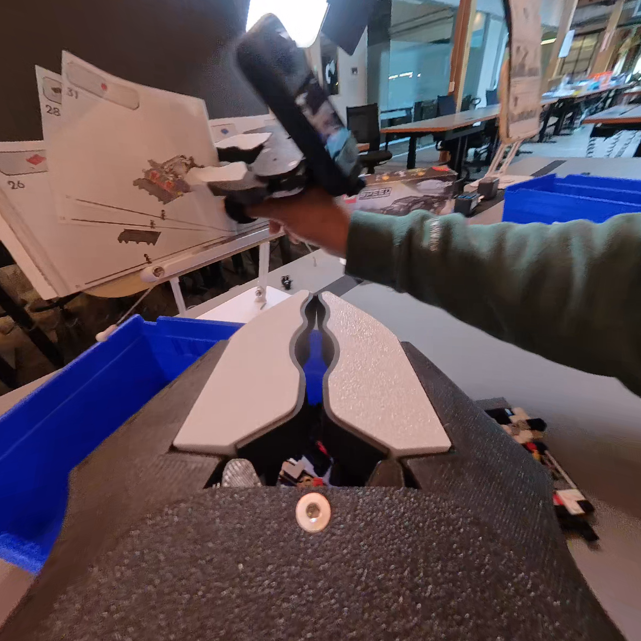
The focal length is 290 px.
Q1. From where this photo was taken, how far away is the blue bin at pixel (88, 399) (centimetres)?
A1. 29.3 cm

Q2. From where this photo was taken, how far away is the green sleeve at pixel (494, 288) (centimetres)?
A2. 22.5 cm

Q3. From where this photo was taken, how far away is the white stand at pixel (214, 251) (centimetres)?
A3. 33.6 cm

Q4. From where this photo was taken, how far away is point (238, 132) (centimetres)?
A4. 34.0 cm

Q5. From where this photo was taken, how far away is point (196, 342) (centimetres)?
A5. 33.5 cm

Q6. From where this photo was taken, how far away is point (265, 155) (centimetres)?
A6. 25.6 cm

